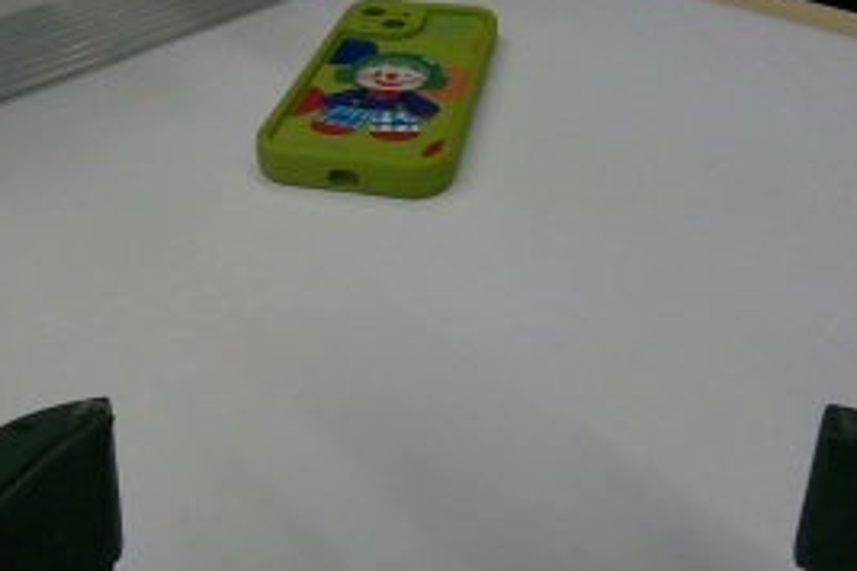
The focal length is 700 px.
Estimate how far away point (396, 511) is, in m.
0.169
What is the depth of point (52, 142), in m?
0.292
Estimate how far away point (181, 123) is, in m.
0.298
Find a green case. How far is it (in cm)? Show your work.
Location: (373, 94)
Endpoints: (292, 86), (474, 106)
Span in pixels = sqrt((474 - 292)**2 + (106 - 86)**2) = 183 px
Real span ~ 7.6 cm
Distance = focal length * real span / span in pixels = 700 * 7.6 / 183 = 29.1 cm
